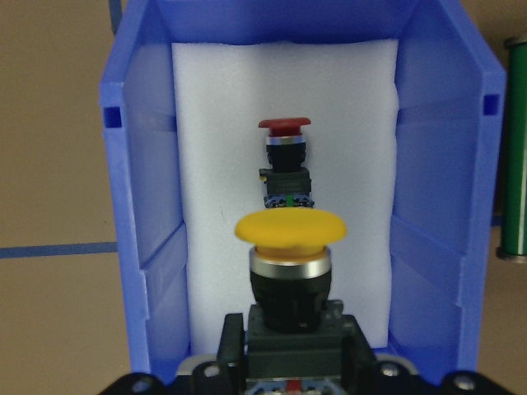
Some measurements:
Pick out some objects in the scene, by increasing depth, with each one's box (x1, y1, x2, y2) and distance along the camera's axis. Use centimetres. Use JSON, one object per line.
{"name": "blue plastic bin", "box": [100, 0, 505, 382], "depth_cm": 23.1}
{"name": "red push button", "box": [259, 117, 311, 137], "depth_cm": 28.3}
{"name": "white foam sheet", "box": [173, 40, 398, 354], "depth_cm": 30.4}

